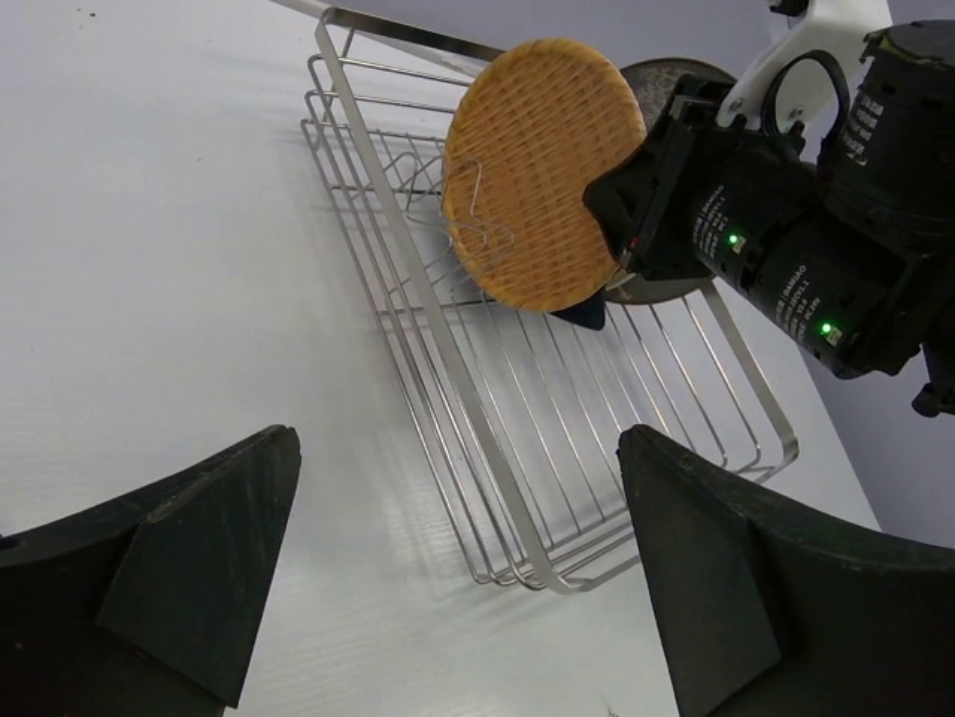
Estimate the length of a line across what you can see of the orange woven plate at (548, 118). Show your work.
Physical span ≈ 17.1 cm
Edges: (509, 304), (567, 41)
Span in the image = √((567 - 509)² + (304 - 41)²) = 269 px
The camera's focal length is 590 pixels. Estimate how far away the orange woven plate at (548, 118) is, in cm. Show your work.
Depth = focal length × physical span / span in the image = 590 × 17.1 / 269 = 37.5 cm
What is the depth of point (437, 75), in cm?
61.5
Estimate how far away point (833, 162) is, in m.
0.208
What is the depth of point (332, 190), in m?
0.465
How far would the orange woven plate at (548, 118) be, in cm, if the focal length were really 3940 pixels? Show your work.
Depth = focal length × physical span / span in the image = 3940 × 17.1 / 269 = 250.5 cm
